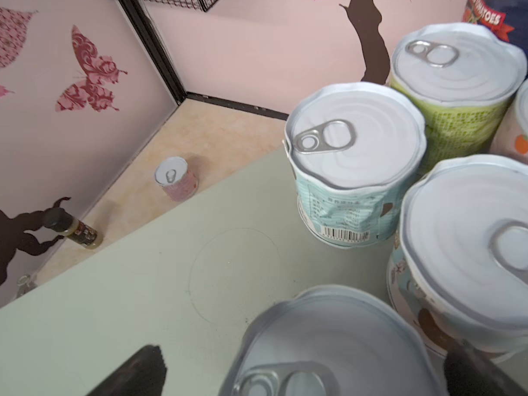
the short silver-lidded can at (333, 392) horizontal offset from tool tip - Right 1.1 centimeters.
